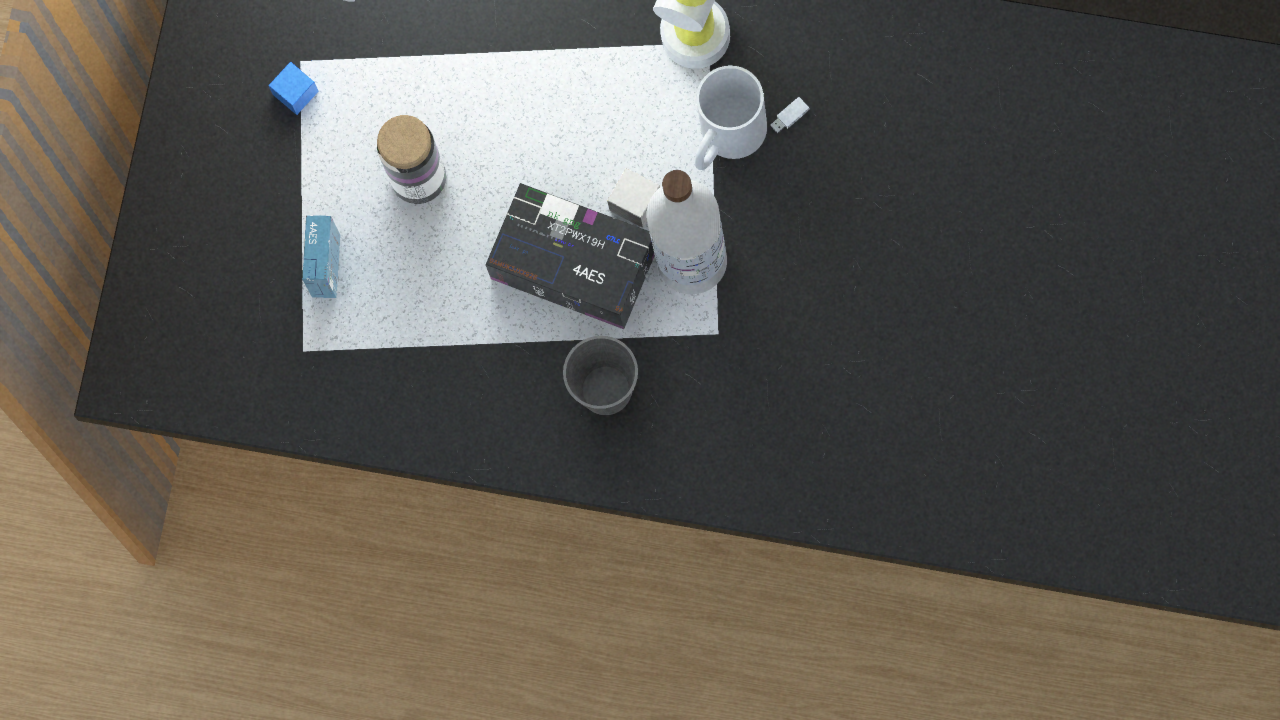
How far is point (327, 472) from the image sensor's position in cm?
566.2

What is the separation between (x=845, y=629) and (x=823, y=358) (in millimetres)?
860

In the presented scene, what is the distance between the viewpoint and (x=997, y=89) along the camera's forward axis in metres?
4.84

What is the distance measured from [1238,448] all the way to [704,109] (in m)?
0.68

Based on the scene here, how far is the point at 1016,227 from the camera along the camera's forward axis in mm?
4805

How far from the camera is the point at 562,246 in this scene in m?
4.77

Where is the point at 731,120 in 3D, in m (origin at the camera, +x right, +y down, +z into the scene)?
(0.100, -0.261, 4.849)

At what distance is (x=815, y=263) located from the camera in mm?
4810

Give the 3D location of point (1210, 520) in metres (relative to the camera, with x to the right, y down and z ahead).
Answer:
(0.605, 0.170, 4.715)

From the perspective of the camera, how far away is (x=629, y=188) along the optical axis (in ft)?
15.74

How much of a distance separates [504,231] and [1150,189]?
69.9 centimetres

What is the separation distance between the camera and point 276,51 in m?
4.91

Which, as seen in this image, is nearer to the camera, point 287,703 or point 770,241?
point 770,241

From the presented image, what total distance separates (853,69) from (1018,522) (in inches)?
21.06

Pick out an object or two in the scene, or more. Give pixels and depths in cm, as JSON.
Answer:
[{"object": "block", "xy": [293, 88], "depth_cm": 485.6}, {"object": "mug", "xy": [730, 115], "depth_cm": 485.1}]

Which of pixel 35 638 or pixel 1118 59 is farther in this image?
pixel 35 638

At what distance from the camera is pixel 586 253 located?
476.4 cm
